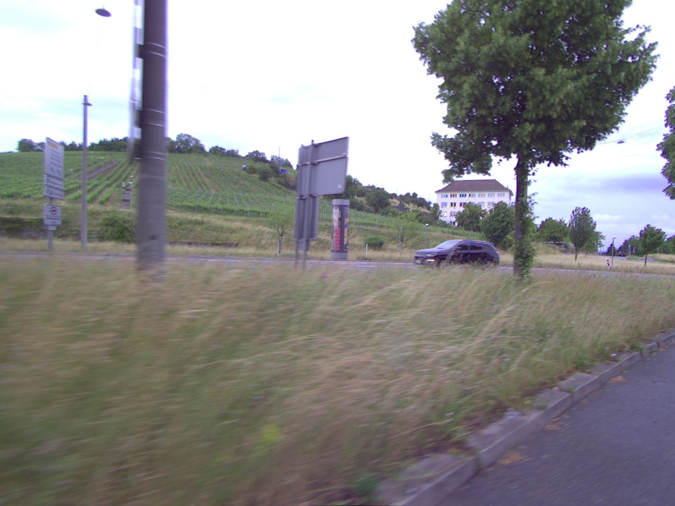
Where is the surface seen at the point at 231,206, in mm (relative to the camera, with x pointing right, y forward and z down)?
(-18345, 73864, -7778)

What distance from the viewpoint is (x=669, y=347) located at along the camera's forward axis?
22.9 feet

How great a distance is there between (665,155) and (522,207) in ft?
31.9

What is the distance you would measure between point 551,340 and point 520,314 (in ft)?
4.18

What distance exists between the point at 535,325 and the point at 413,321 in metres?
2.88

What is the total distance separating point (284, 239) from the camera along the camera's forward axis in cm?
5397

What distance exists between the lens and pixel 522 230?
10542mm

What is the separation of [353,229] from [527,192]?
189 feet

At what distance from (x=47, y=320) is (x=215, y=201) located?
77.8 metres

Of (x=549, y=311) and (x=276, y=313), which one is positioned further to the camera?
(x=549, y=311)

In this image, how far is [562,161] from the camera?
32.5ft

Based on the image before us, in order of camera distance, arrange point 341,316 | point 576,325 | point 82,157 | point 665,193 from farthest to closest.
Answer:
1. point 82,157
2. point 665,193
3. point 576,325
4. point 341,316

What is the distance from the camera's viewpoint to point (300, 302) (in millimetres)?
5608

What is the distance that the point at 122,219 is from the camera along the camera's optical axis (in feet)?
162

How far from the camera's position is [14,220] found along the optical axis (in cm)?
4757

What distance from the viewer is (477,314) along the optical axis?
635 centimetres

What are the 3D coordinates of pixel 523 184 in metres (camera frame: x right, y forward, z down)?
(4.78, 10.39, -1.70)

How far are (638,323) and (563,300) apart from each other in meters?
1.33

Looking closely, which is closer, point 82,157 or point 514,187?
point 514,187

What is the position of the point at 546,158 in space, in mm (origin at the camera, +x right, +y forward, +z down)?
(5274, 10219, -2301)

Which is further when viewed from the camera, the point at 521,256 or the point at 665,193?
the point at 665,193

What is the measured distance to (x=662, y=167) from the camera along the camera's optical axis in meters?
15.1

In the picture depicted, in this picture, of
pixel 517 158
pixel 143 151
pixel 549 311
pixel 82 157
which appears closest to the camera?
pixel 143 151
